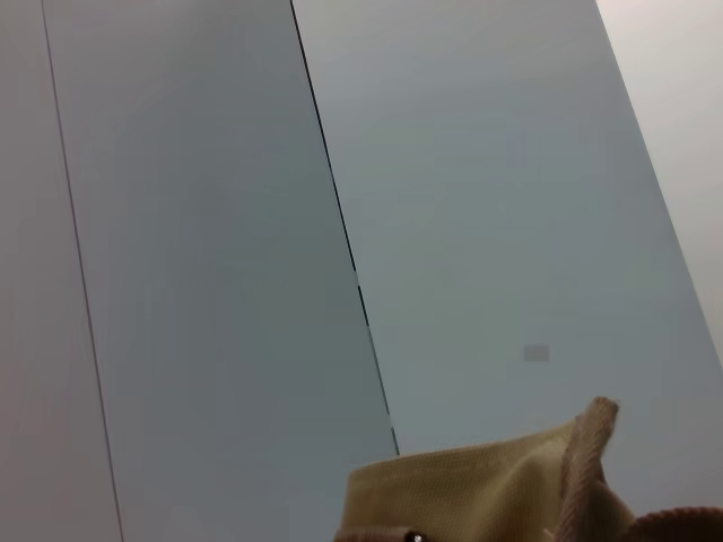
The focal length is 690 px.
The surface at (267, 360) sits 66.5 cm from the camera.
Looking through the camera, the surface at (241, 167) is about 72.6 cm away.
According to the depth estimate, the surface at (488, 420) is 74.4 cm from the camera.
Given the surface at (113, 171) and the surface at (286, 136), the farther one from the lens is the surface at (286, 136).
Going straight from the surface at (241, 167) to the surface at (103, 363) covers 27.4 cm.
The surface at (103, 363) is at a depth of 53.4 cm.
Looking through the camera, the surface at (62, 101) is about 57.9 cm away.
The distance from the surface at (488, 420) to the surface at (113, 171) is 45.4 cm.
